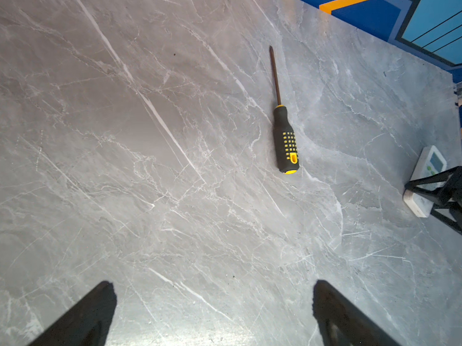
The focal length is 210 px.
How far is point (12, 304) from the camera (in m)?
0.20
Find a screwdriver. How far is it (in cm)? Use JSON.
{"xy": [284, 140], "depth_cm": 29.0}
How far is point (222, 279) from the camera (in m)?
0.26
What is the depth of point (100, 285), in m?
0.09
